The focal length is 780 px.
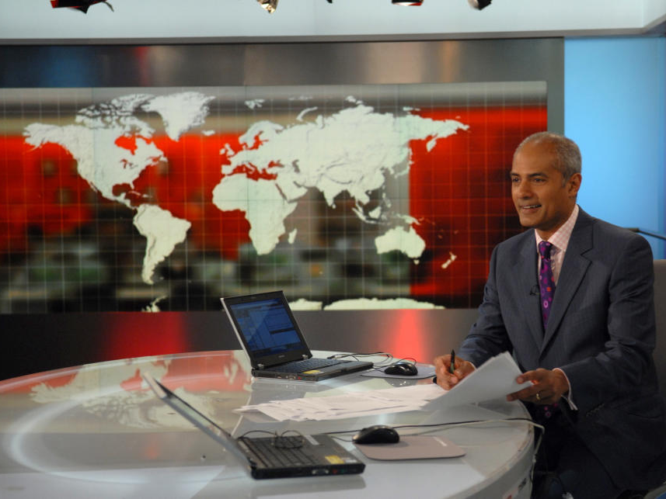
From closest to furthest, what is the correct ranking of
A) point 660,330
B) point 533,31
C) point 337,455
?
1. point 337,455
2. point 660,330
3. point 533,31

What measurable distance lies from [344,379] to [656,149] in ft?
10.8

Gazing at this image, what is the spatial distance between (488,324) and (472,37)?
9.09ft

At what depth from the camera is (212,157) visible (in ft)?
15.5

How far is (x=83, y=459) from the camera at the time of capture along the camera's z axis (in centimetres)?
143

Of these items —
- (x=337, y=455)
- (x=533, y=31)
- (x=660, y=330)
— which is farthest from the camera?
(x=533, y=31)

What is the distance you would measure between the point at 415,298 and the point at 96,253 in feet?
6.48

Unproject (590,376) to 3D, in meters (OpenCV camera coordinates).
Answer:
(0.61, 0.30, 1.83)

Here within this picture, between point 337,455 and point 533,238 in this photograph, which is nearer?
point 337,455

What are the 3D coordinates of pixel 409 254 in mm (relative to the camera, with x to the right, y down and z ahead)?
(469, 33, 4736)

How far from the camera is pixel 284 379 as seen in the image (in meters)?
2.17

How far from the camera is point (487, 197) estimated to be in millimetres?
4703

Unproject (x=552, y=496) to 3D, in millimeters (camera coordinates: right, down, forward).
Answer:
(529, 596, 1870)

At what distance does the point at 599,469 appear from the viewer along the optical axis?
1885 mm

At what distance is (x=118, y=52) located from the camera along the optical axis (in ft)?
15.4

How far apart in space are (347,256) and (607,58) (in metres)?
1.96

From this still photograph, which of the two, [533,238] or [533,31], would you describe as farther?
[533,31]

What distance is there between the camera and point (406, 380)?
7.06 ft

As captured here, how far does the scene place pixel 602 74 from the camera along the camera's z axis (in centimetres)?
466

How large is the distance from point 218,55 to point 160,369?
2.79 metres

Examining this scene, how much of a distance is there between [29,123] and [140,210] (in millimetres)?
858

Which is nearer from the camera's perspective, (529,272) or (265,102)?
(529,272)

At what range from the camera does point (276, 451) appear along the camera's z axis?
54.7 inches
